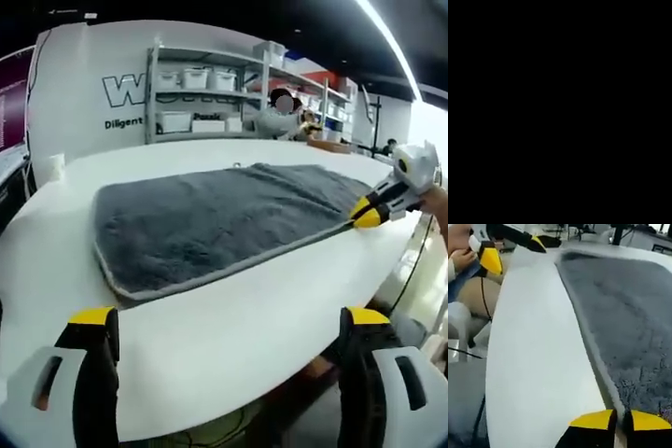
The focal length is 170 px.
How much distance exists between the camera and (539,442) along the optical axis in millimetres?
105

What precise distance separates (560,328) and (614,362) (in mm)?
78

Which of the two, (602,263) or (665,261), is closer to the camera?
(602,263)

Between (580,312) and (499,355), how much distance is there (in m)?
0.11

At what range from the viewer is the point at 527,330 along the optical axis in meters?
0.20

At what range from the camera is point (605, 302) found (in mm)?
237

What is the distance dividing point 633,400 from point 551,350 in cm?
9.3

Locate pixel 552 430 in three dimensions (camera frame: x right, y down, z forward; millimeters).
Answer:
(-10, 69, 113)

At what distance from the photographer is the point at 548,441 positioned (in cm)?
10.6

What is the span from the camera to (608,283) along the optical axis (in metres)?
0.29

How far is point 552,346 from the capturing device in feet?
0.58

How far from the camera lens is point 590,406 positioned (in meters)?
0.13

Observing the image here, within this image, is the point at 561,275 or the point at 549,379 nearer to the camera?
the point at 549,379

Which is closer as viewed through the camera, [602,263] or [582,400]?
[582,400]

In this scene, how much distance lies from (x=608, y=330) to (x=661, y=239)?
241.2 centimetres

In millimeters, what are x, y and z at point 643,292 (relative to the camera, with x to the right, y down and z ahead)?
(147, -80, 272)

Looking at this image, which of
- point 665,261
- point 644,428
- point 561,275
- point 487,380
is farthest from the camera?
point 665,261

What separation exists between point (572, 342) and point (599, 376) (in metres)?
0.05

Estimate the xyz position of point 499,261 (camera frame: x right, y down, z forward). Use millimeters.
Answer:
(-99, -107, 229)

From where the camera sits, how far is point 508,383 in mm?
143

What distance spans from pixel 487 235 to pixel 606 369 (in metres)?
0.28

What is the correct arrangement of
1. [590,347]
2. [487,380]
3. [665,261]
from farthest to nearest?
[665,261]
[590,347]
[487,380]

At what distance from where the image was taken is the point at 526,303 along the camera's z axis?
0.790 feet
